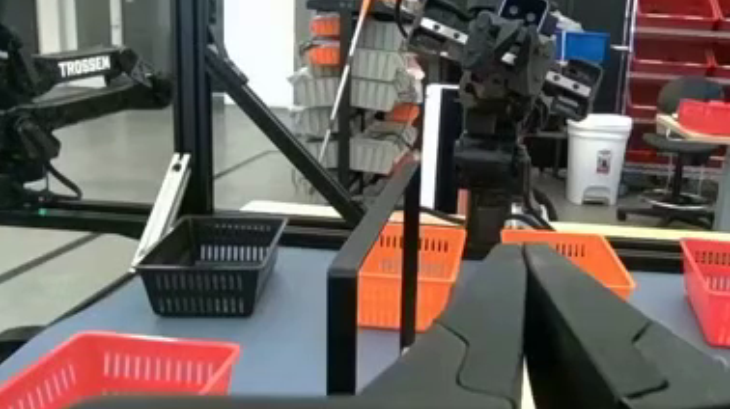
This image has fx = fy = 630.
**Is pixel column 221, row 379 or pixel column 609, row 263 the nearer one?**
Pixel column 221, row 379.

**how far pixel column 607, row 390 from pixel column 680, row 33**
About 453.8 cm.

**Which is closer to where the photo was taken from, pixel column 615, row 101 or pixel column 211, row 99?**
Should be pixel column 211, row 99.

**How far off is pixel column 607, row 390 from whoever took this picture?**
Maybe 6.0 cm.

